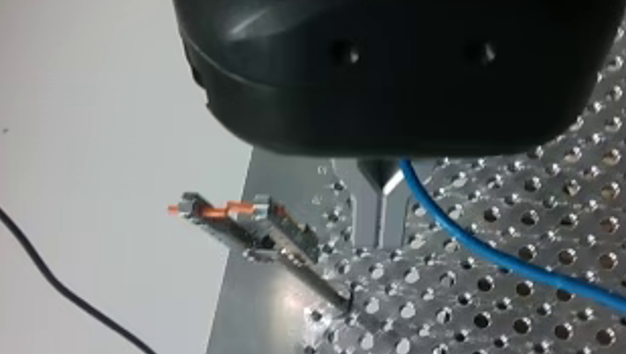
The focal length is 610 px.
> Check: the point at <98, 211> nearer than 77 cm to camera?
no
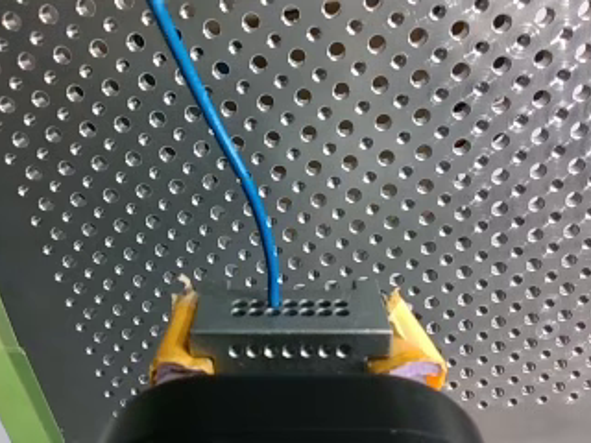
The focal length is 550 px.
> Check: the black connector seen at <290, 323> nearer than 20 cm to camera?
yes
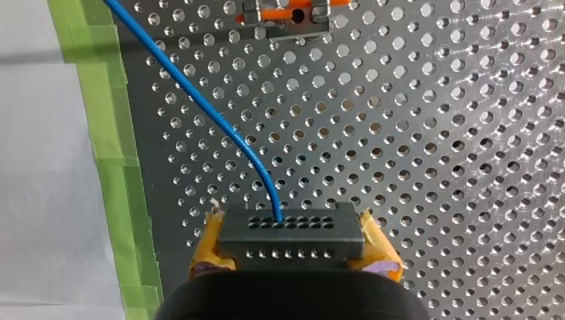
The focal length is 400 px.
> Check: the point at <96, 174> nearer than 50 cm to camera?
yes
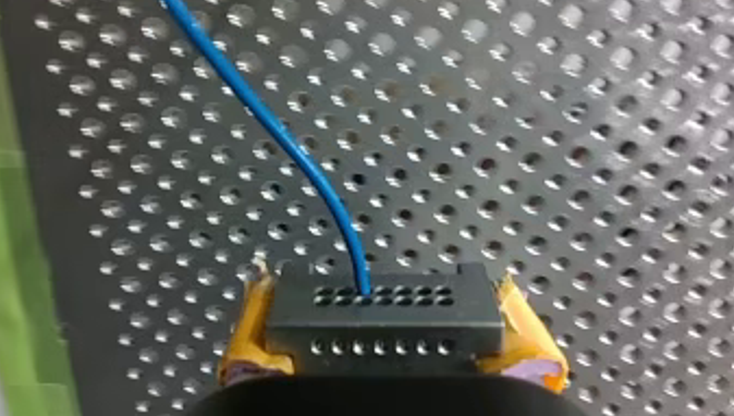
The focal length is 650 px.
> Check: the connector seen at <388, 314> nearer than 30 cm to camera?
yes
